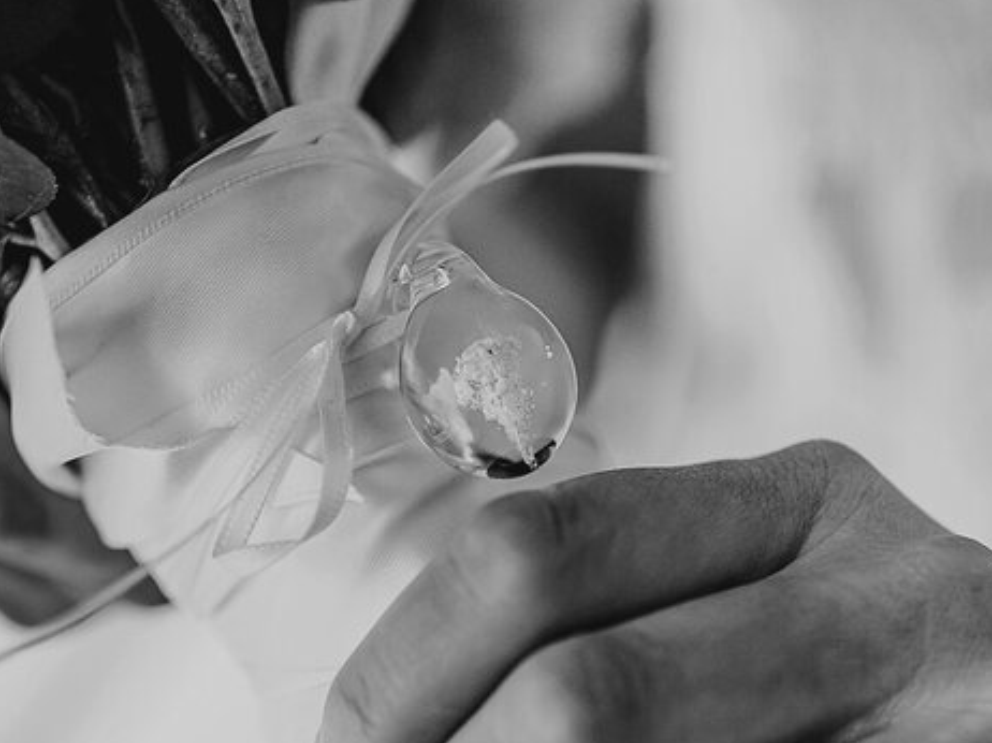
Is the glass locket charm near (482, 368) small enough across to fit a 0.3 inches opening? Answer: no
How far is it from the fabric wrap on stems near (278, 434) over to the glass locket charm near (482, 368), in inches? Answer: 1 inch
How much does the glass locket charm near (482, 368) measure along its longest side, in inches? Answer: 1 inch
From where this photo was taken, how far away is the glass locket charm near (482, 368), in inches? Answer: 9 inches
